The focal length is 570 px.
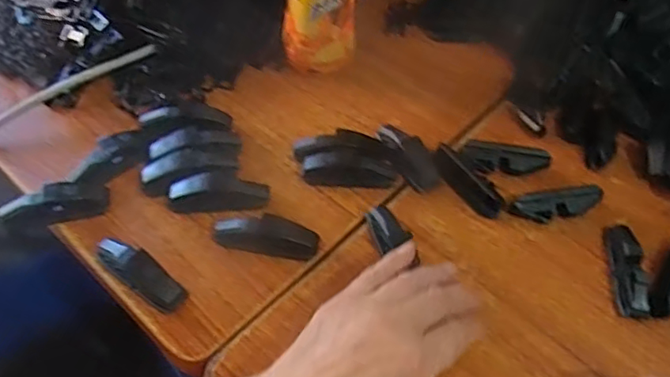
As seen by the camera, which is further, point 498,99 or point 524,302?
point 498,99

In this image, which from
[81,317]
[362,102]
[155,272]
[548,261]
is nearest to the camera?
[155,272]

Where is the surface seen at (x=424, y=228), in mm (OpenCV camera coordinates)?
(67, 30, 428)

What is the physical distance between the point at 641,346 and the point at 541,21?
330 mm

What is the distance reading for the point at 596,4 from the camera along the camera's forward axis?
0.552 meters

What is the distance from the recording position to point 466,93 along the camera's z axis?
1.748 ft

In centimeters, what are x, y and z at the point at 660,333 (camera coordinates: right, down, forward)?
(22.2, 9.8, 38.9)

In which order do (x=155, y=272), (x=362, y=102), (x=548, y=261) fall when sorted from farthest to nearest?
(x=362, y=102) → (x=548, y=261) → (x=155, y=272)

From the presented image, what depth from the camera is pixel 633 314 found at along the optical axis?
389 mm

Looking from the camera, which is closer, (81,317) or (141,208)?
(141,208)

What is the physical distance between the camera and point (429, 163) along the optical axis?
1.485ft

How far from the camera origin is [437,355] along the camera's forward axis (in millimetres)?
318

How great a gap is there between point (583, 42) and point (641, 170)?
14.3cm

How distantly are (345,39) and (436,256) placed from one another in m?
0.221

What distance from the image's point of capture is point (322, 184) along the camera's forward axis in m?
0.454

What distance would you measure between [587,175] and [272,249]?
263 mm

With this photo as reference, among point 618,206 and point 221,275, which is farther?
point 618,206

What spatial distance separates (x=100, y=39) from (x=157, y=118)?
10.7 cm

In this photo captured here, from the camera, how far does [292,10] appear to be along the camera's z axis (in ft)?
1.621

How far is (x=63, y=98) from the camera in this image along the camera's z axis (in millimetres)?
503

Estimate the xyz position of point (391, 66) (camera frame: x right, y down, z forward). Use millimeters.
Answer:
(55, -118, 552)

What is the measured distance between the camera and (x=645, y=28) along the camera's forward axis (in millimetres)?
522

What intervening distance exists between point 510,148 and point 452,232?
0.304 ft
